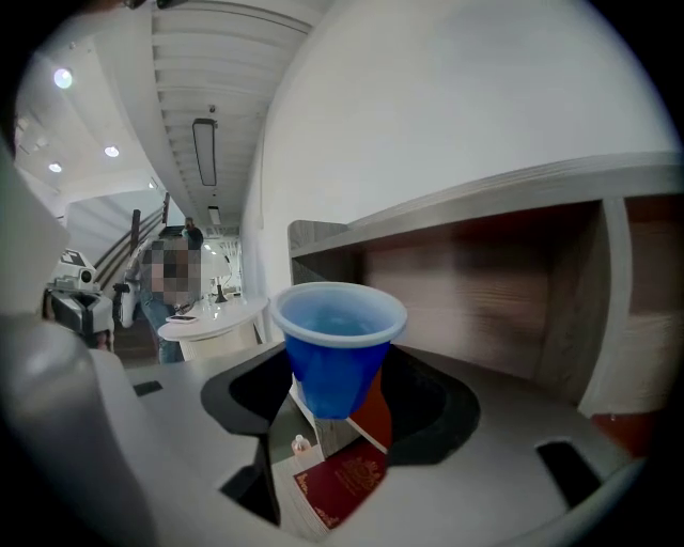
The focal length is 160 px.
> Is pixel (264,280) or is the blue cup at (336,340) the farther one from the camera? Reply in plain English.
Pixel (264,280) is deeper.
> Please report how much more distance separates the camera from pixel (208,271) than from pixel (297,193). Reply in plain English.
Pixel (208,271) is farther by 41.2 cm.
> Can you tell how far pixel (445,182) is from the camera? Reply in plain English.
Its depth is about 17.3 cm.
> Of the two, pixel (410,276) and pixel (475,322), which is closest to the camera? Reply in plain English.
The closer one is pixel (475,322).
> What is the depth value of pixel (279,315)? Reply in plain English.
Approximately 6.8 cm.
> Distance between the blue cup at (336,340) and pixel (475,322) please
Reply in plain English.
Close to 19.5 cm.
